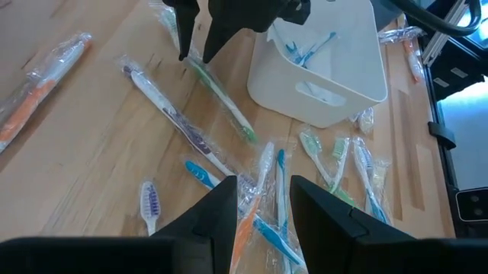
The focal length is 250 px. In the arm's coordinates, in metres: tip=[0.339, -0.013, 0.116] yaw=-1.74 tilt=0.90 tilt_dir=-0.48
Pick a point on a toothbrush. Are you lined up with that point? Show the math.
Toothbrush: pixel (149, 200)
Where the gripper would land if it went straight down: (205, 225)
Gap right in the image: about -0.049 m
Gap up in the image: about 0.016 m
Image right, in the arm's axes = (cos(yaw), sin(yaw)) = (cos(-1.74), sin(-1.74)) = (-0.168, -0.986)
Image up, in the arm's axes = (-sin(yaw), cos(yaw)) = (0.986, -0.168)
Move = gap right * image right + gap up * image up = -0.049 * (-0.168, -0.986) + 0.016 * (0.986, -0.168) = (0.024, 0.046) m
Target = tip + move = (0.339, -0.013) + (0.024, 0.046) = (0.363, 0.033) m
Distance to move = sqrt(0.024^2 + 0.046^2) = 0.052 m
Lined up (within 0.02 m)? 0.052 >= 0.02, so no
